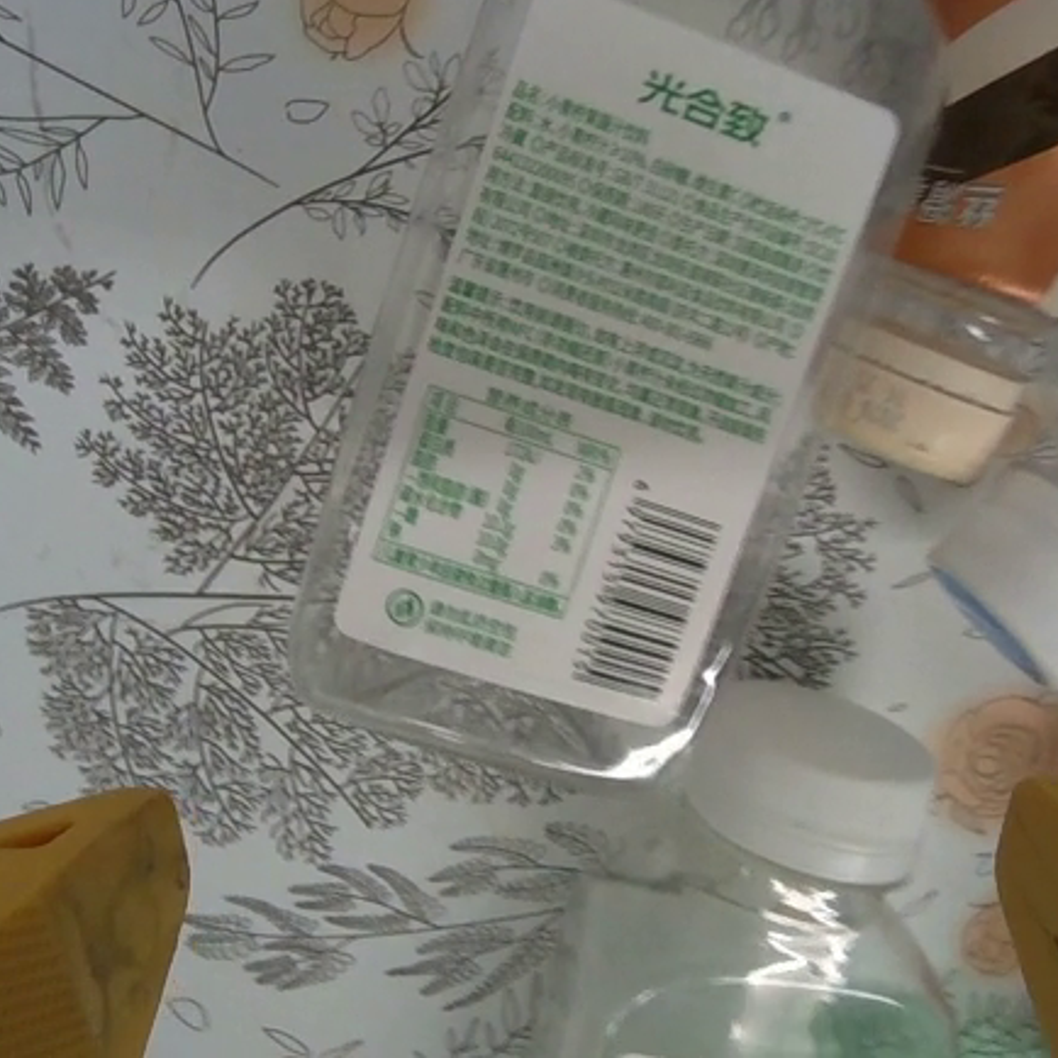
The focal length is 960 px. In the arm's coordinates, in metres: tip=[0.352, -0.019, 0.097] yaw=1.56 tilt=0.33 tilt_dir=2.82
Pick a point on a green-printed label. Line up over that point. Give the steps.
Green-printed label: at (608, 354)
Going straight down, the gripper lands at: (559, 679)
Offset right in the picture ≈ 0.009 m
Offset up in the picture ≈ 0.045 m
Picture right, in the arm's axes = (cos(yaw), sin(yaw)) = (cos(1.56), sin(1.56)) = (0.011, 1.000)
Picture up, in the arm's axes = (-sin(yaw), cos(yaw)) = (-1.000, 0.011)
Move = offset right × picture right + offset up × picture up = 0.009 × (0.011, 1.000) + 0.045 × (-1.000, 0.011) = (-0.045, 0.009) m
Goal = tip + move = (0.352, -0.019) + (-0.045, 0.009) = (0.307, -0.010) m
Distance to move = √((-0.045)² + 0.009²) = 0.046 m
Lined up to begin with (within 0.02 m)? 0.046 ≥ 0.02, so no
